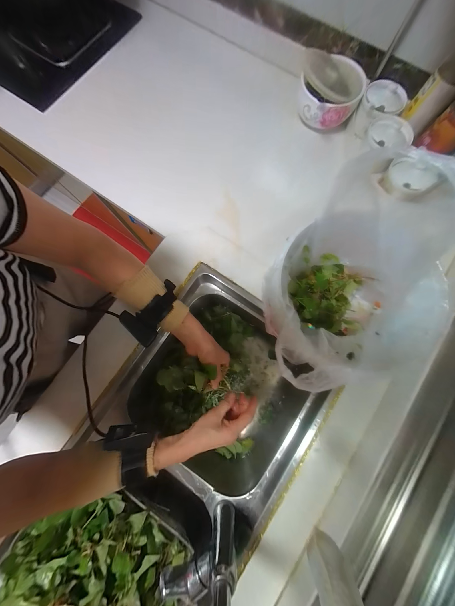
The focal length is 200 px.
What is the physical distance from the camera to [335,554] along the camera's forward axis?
0.16 meters

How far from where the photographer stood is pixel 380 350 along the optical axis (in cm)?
29.0

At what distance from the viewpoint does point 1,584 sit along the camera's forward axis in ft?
1.24

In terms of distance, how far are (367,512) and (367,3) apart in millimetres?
1096

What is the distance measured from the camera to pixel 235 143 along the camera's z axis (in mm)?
961

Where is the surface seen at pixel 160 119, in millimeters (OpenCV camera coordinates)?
(-321, -880, 950)

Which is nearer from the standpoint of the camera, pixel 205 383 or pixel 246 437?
pixel 205 383

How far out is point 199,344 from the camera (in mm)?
366

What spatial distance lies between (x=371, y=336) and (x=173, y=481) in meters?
0.69

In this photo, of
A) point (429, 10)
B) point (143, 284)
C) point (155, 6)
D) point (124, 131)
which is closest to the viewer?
point (143, 284)

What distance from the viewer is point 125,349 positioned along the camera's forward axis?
1.499ft

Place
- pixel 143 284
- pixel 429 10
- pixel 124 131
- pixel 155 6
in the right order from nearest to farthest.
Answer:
1. pixel 143 284
2. pixel 429 10
3. pixel 155 6
4. pixel 124 131

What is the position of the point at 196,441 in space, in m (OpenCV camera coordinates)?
(-0.053, 0.240, 0.344)

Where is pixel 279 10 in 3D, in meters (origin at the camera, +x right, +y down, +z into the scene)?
(0.122, -0.681, 0.461)

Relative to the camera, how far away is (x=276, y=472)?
1.329 feet

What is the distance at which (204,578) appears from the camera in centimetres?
31.3

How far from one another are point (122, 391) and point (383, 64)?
0.94 meters

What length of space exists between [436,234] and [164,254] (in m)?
0.47

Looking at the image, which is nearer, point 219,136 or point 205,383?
point 205,383

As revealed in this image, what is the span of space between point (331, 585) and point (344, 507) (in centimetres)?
30.0

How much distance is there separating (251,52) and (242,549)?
3.983 feet

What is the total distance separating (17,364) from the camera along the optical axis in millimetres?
234
